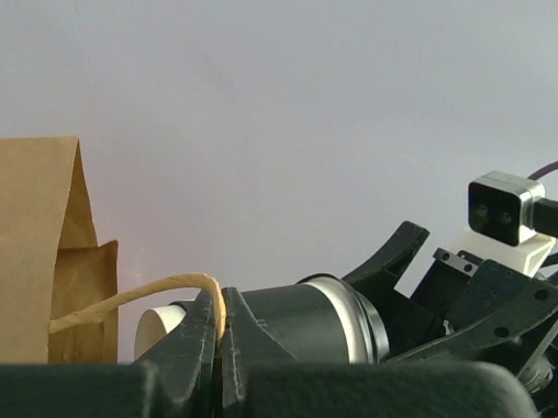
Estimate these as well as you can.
### Can you tell how far the spot at (494, 125) is from the camera? Measure in millimeters. A rough figure will do. Number only.
664

### Is the spot at (164, 361) in excess of 60mm from the lens? Yes or no?
yes

### What's the camera-distance offset of the spot at (342, 185) beyond the spot at (517, 320)? Measure in millimeters. A rough figure will do. Number only.
398

### The spot at (548, 77) — depth? Measure in millimeters. A rough figure will do. Number only.
652

### How far back from the lens is the spot at (305, 57)? Measure in millimeters. A rough figure will do. Number only.
639

### Say how far the spot at (548, 77) is from the spot at (517, 320). Measure in millimeters. A rough figure will do. Number only.
486

